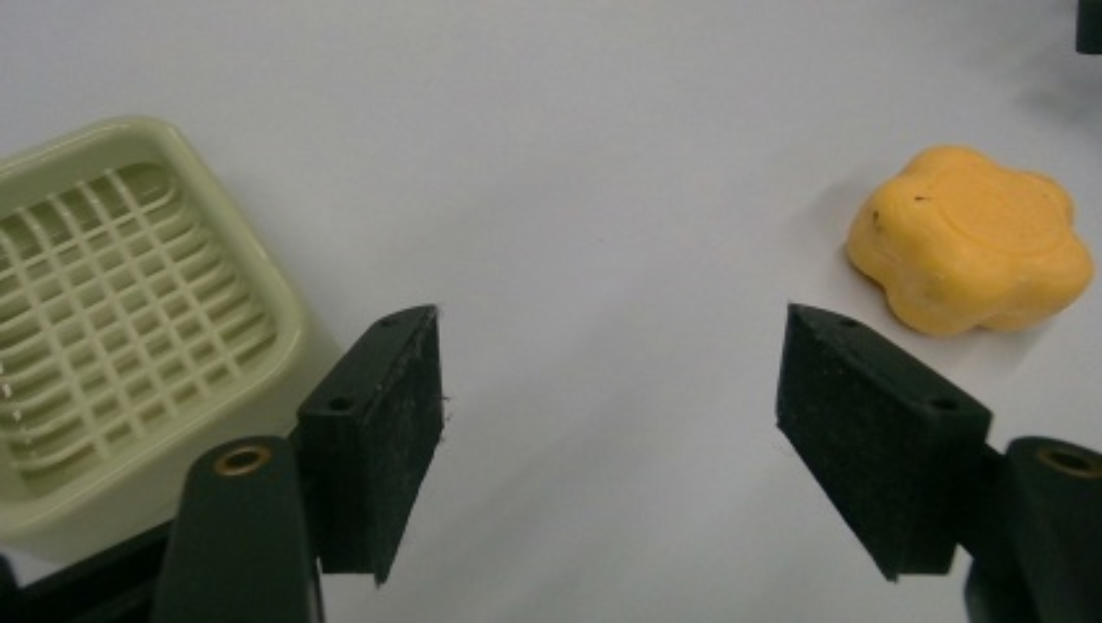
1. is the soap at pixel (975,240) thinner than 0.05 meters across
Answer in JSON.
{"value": false}
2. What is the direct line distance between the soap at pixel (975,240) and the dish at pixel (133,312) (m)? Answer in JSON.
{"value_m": 0.246}
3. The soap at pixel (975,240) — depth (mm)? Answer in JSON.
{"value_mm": 163}
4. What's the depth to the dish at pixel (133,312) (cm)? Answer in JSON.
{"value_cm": 16.2}
